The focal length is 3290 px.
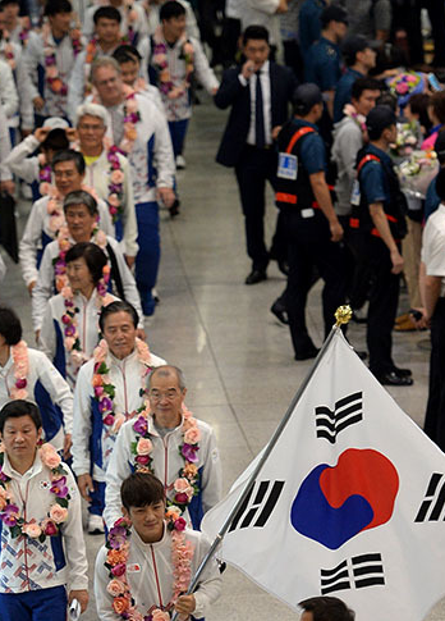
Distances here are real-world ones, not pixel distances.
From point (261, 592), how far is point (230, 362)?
644 centimetres

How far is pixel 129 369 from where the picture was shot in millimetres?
17086

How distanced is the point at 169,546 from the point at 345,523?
958 mm

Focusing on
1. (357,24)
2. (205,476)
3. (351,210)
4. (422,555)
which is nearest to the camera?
(422,555)

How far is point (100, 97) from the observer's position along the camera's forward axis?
2446 cm

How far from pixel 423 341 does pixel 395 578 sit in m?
12.0

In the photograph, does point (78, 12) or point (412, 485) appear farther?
point (78, 12)

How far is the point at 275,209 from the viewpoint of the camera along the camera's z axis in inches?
1229

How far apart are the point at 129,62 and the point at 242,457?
5.54 metres

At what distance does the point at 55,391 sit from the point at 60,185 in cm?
366

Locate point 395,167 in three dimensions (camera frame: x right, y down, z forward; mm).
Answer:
(1244, -1028, 23664)

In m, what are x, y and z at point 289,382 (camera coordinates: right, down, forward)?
(0.48, 0.51, 23.33)

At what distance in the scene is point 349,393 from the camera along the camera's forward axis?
1272cm

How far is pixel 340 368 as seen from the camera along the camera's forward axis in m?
12.7

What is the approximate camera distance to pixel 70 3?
3007 centimetres

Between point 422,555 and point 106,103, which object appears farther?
point 106,103

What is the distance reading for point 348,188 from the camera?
78.7 ft

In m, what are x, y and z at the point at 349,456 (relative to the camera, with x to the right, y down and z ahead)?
(0.49, 0.56, 12.75)

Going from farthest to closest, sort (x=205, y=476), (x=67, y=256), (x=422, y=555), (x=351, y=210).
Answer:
(x=351, y=210), (x=67, y=256), (x=205, y=476), (x=422, y=555)

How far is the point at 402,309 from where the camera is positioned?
26.2 meters

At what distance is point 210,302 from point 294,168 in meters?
3.56

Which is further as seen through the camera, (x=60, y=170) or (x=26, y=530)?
(x=60, y=170)

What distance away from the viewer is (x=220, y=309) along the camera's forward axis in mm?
26271
